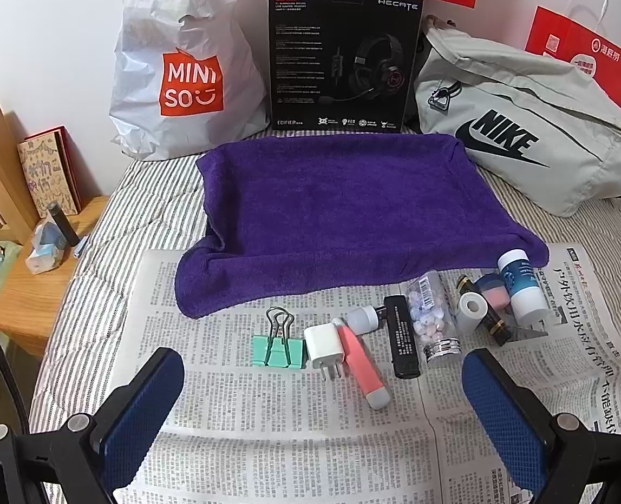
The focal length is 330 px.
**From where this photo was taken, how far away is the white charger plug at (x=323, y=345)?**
About 25.6 centimetres.

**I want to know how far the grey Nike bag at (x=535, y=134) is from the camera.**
About 35.5 centimetres.

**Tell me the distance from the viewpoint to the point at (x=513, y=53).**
About 33.7 centimetres.

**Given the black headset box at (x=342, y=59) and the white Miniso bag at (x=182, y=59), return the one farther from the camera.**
The black headset box.

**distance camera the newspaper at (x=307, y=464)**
About 20.1 centimetres.

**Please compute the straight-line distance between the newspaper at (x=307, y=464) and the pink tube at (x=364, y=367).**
About 9.1 centimetres.

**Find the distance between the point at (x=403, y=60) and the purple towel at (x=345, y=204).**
About 24.2 centimetres.

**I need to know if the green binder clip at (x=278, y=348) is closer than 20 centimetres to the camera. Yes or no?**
No.

